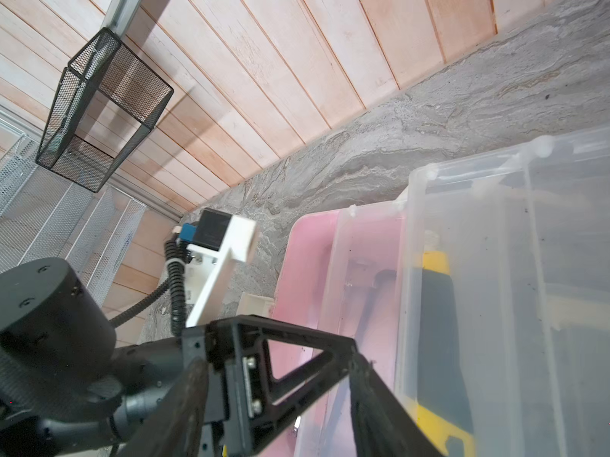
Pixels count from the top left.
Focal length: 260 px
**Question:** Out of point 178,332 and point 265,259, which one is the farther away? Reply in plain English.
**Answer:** Comparing point 265,259 and point 178,332, the more distant object is point 265,259.

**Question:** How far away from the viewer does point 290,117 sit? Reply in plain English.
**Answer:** As far as I can tell, point 290,117 is 54.6cm from the camera.

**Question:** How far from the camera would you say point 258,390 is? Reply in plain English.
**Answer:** The range from the camera to point 258,390 is 14.2cm.

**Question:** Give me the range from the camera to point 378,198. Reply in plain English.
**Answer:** The depth of point 378,198 is 38.5cm.

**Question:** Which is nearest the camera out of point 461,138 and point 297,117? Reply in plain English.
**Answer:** Point 461,138 and point 297,117 differ in depth, and the closer of them is point 461,138.

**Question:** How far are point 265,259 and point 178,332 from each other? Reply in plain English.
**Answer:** As the crow flies, point 265,259 to point 178,332 is 32.0cm.

